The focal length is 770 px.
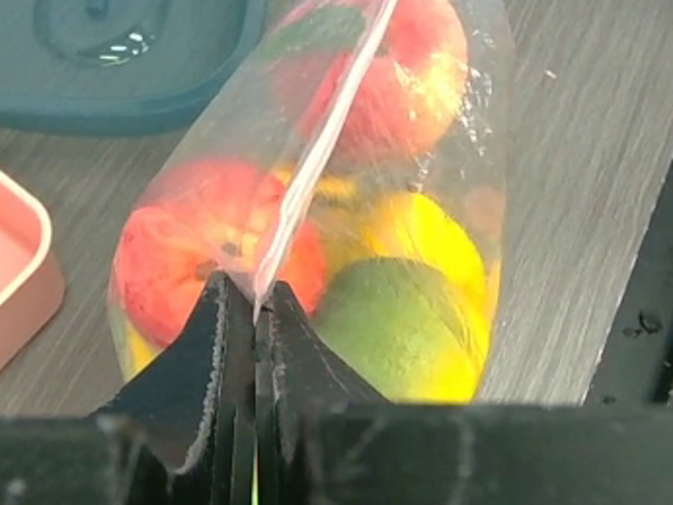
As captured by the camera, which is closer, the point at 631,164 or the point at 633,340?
the point at 633,340

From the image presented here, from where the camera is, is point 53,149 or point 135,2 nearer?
point 53,149

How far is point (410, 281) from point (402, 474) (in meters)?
0.213

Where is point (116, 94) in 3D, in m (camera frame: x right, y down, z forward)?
(-0.151, -0.108, 0.509)

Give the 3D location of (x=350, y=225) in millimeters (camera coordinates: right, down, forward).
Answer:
(4, -9, 247)

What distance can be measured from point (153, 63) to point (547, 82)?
0.278m

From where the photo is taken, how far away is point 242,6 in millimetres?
543

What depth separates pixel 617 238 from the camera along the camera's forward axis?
1.651 feet

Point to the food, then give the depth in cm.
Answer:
(395, 65), 26.0 cm

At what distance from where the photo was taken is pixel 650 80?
55.7 cm

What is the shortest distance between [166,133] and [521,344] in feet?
0.836

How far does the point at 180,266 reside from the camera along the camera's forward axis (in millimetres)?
216

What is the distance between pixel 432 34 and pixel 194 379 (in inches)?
7.93

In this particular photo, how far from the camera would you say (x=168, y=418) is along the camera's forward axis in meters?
0.083

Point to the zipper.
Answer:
[356, 82]

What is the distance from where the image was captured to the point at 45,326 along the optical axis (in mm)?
442

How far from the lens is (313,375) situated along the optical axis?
9.8cm

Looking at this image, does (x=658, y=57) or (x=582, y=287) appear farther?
(x=658, y=57)

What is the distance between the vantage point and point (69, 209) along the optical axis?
0.473 m
